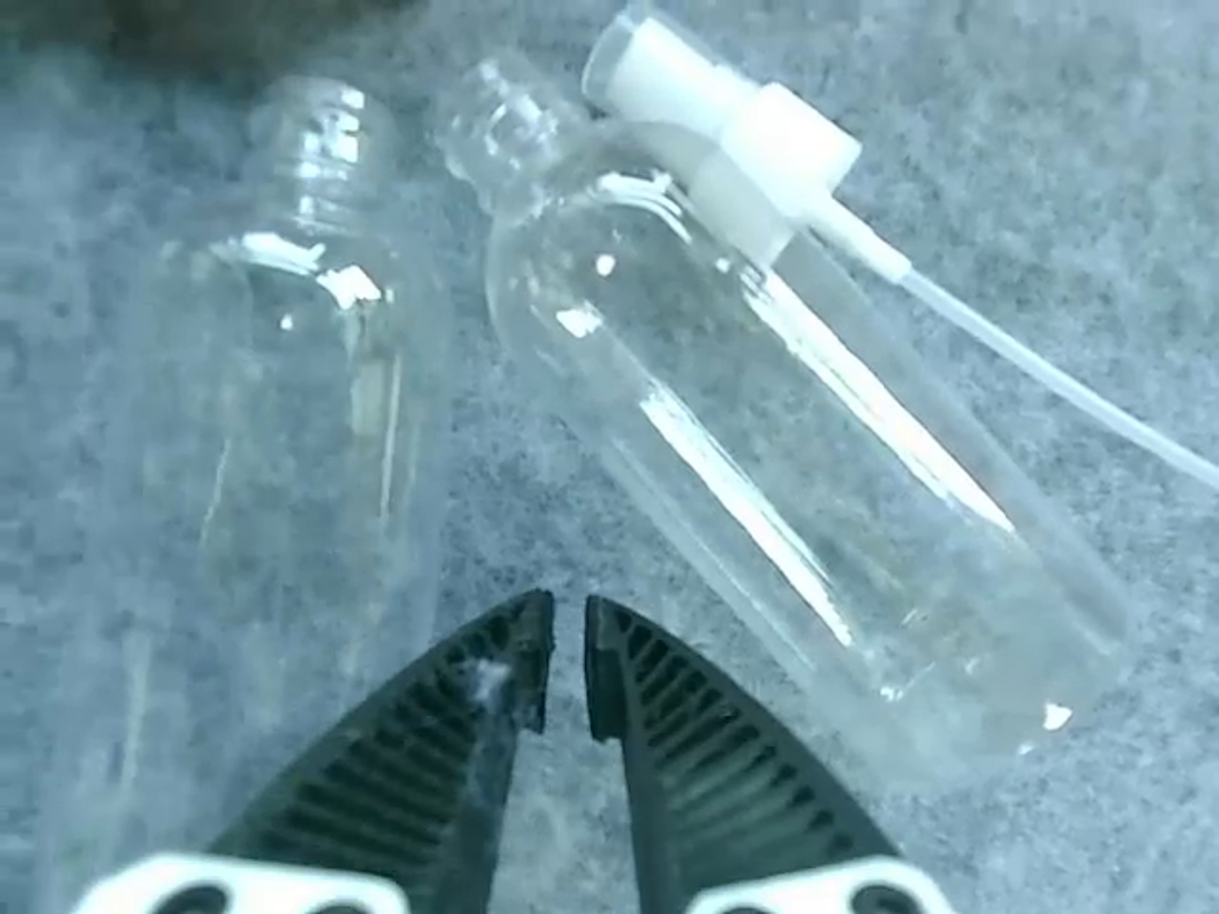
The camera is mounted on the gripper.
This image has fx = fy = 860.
I want to know how far the bottle at (945, 623) is from the camera. [cm] About 14.0 cm
Let's figure out how wide the bottle at (945, 623) is. [cm] About 5.2 cm
Along its longest axis, how long is the bottle at (945, 623)? [cm] About 14.3 cm
